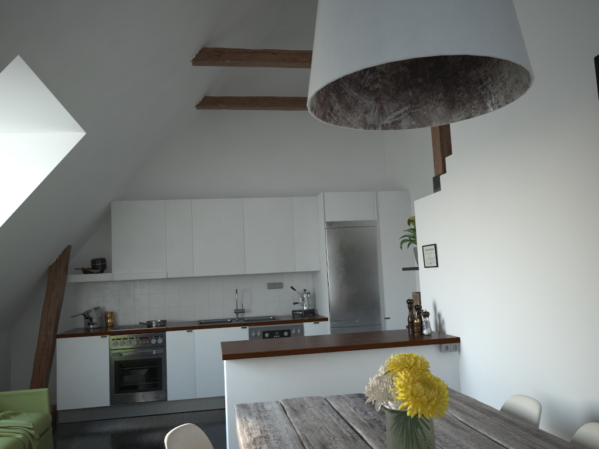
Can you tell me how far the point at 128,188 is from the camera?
6.24 meters

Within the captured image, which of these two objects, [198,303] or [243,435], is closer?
[243,435]

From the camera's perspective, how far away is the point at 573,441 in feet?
6.63

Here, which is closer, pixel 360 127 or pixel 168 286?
pixel 360 127

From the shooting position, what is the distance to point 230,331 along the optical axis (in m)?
5.72

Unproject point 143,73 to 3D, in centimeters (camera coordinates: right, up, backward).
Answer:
(-126, 121, -417)

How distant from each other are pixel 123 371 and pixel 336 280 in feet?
8.23

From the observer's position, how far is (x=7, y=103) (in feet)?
10.8

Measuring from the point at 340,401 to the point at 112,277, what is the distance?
4.03 metres

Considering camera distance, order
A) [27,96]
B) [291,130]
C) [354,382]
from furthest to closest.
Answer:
[291,130] → [354,382] → [27,96]

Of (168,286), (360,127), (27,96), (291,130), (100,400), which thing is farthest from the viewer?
(291,130)

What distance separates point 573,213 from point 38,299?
578 centimetres

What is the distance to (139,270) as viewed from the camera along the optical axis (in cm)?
590

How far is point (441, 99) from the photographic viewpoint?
1.95 m

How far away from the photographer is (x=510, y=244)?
9.96 feet

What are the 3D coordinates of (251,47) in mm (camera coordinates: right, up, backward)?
(-610, 2272, -6639)

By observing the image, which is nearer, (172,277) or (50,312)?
(50,312)

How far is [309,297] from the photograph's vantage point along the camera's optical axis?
21.2 ft

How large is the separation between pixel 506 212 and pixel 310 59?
2804 millimetres

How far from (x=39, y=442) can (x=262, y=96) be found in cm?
469

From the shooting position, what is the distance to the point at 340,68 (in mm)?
1437

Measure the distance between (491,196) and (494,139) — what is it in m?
0.35

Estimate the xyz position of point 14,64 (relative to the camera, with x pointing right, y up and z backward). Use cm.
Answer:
(-149, 84, -272)
